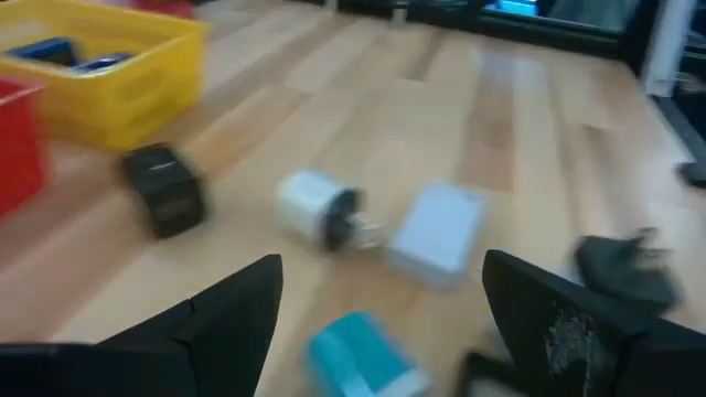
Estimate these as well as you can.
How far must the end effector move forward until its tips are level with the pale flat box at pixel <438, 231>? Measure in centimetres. ~8.1 cm
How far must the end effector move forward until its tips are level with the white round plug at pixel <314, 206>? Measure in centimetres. ~7.1 cm
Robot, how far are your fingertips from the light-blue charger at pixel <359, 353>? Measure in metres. ~0.038 m
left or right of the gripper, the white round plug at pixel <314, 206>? Left
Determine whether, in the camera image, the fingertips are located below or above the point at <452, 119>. Below
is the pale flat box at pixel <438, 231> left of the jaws No
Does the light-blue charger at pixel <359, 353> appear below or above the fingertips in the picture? Below
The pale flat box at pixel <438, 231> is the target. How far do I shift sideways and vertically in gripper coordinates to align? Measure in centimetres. Right 3.5 cm and down 2.6 cm
